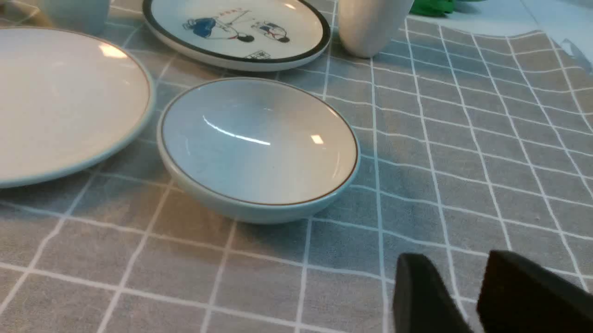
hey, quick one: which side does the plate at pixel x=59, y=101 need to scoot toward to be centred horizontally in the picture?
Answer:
right
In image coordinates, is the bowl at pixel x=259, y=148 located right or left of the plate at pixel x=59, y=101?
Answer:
right
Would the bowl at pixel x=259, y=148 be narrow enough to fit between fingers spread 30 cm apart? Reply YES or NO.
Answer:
YES
